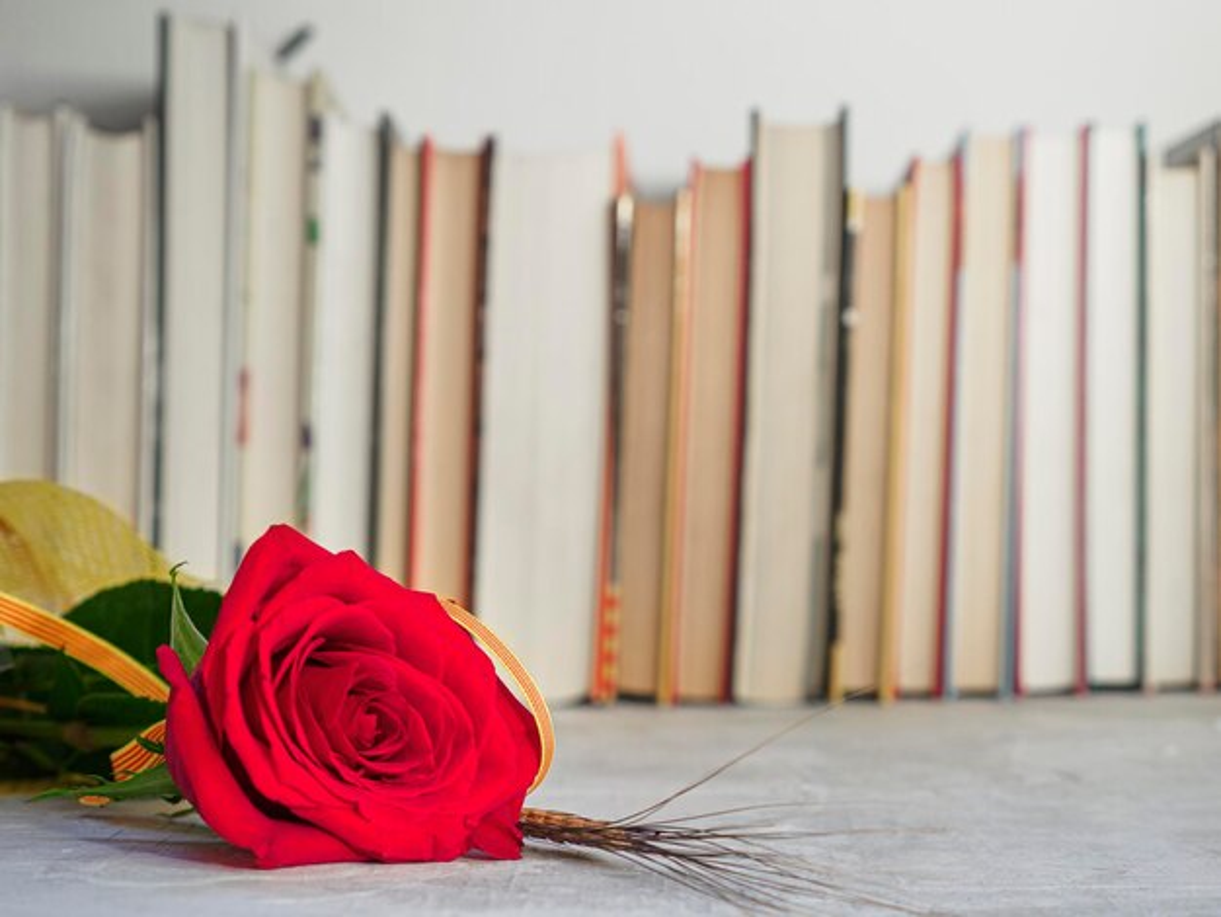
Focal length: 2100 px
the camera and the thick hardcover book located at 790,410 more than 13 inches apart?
yes
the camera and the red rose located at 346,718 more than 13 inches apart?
yes
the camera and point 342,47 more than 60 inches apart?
no
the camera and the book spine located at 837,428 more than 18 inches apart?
yes
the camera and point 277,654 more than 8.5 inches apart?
yes
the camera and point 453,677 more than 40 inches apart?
no
